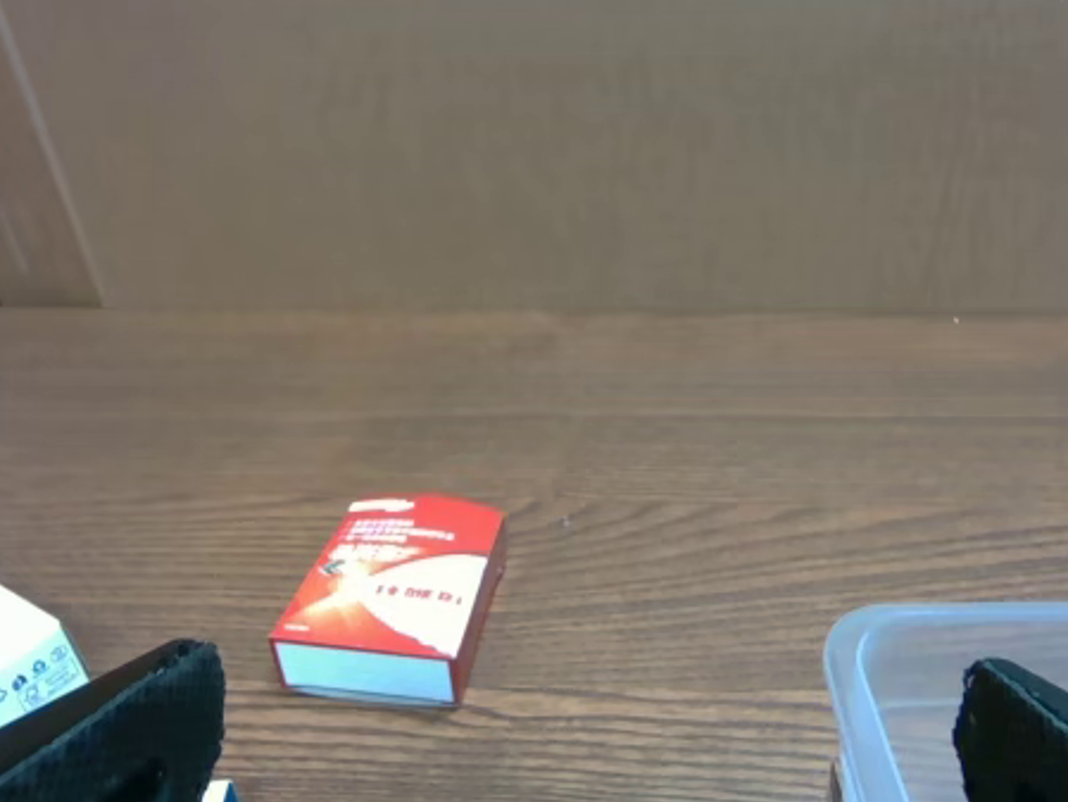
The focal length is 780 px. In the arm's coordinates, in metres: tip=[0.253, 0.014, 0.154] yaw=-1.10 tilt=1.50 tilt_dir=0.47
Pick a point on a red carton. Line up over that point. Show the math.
Red carton: pixel (377, 634)
Spot straight below the gripper: below the image
Error right in the image ~ -0.076 m
Error up in the image ~ 0.139 m
Image right, in the arm's axes = (cos(yaw), sin(yaw)) = (cos(-1.10), sin(-1.10)) = (0.454, -0.891)
Image up, in the arm's axes = (-sin(yaw), cos(yaw)) = (0.891, 0.454)
Move = error right * image right + error up * image up = -0.076 * (0.454, -0.891) + 0.139 * (0.891, 0.454) = (0.089, 0.131) m
New position = tip + move = (0.253, 0.014) + (0.089, 0.131) = (0.342, 0.145) m
Distance to move = sqrt(0.089**2 + 0.131**2) = 0.158 m
Lined up before the move (within 0.02 m)? 0.158 >= 0.02, so no
